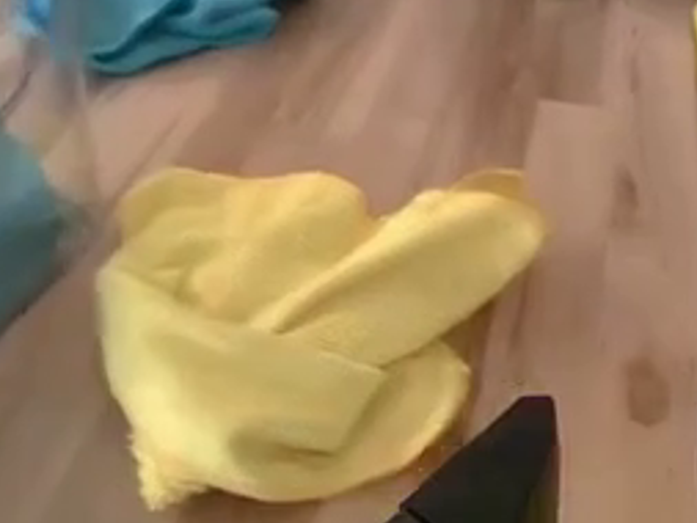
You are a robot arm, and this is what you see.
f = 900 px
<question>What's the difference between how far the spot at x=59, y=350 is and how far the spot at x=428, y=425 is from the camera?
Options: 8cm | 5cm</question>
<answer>5cm</answer>
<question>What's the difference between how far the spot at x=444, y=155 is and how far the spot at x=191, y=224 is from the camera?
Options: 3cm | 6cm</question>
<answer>6cm</answer>
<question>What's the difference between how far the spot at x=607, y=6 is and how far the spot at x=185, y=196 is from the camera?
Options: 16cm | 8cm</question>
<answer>16cm</answer>
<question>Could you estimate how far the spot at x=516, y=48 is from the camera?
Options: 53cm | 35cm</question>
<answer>53cm</answer>
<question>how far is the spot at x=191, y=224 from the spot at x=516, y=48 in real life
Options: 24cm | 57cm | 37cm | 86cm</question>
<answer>24cm</answer>
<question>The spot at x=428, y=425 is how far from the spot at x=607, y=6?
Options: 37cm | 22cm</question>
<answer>37cm</answer>
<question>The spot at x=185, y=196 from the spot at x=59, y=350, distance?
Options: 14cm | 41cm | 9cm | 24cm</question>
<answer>9cm</answer>
